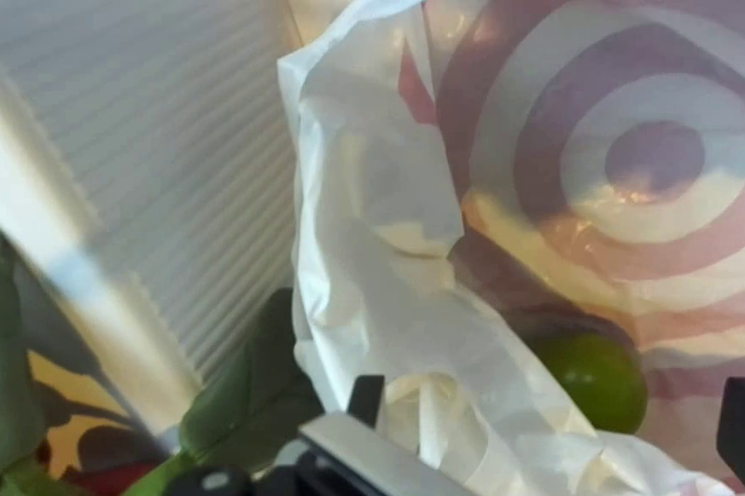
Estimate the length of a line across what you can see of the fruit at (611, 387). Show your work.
True size ≈ 6.2 cm
Endpoints: (568, 334), (640, 424)
Size in pixels = √((640 - 568)² + (424 - 334)²) = 115 px
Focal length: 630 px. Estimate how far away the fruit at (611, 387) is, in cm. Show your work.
Distance = focal length × true size / size in pixels = 630 × 6.2 / 115 = 34.0 cm
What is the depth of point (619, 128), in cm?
28.9
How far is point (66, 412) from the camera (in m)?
0.25
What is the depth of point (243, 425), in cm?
21.7
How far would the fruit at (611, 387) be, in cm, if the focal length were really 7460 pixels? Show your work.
Distance = focal length × true size / size in pixels = 7460 × 6.2 / 115 = 402.2 cm
